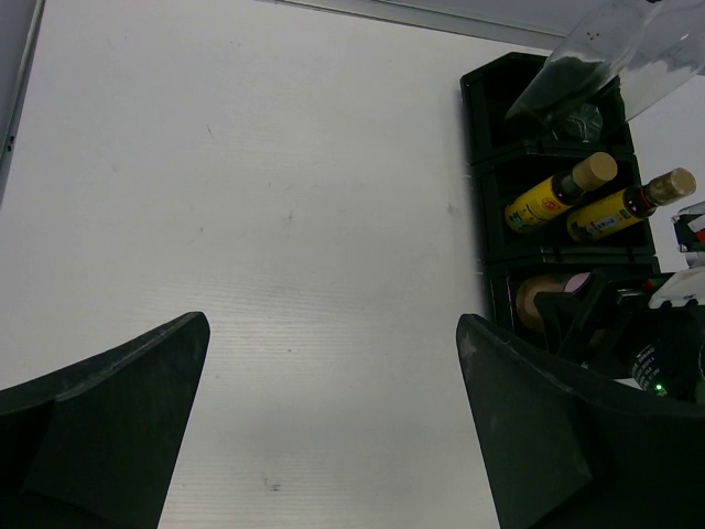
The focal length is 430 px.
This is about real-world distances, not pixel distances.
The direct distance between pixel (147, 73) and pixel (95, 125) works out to 85 mm.
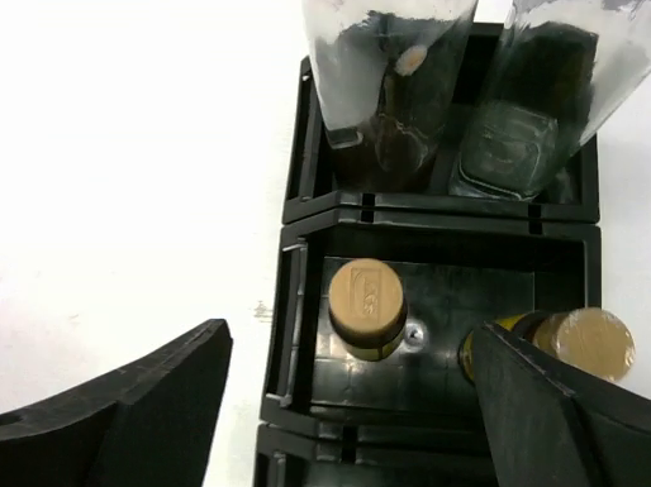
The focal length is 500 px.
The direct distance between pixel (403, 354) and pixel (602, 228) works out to 162 mm.
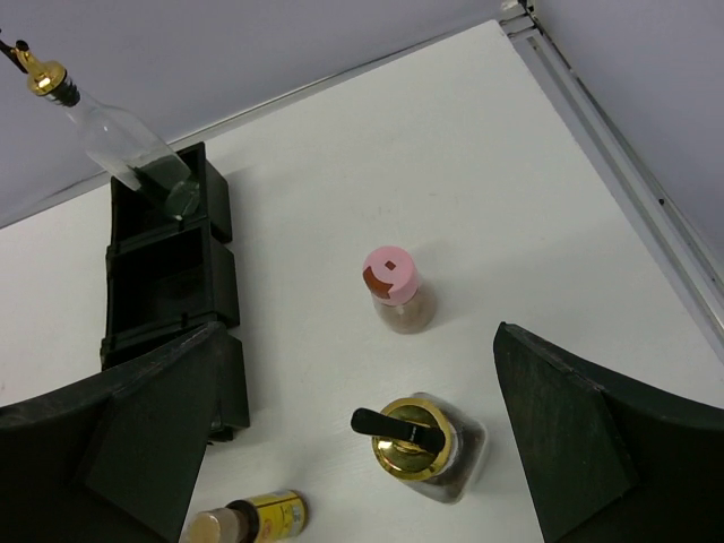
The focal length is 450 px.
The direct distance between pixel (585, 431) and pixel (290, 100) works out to 678 mm.
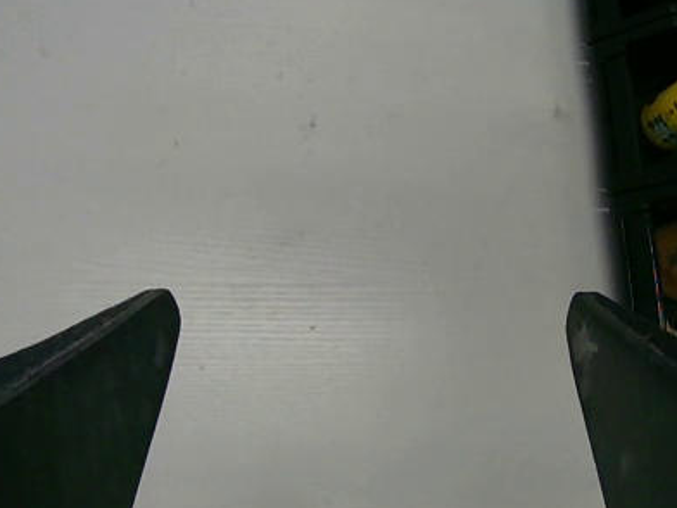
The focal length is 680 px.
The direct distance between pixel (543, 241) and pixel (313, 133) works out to 184 mm.
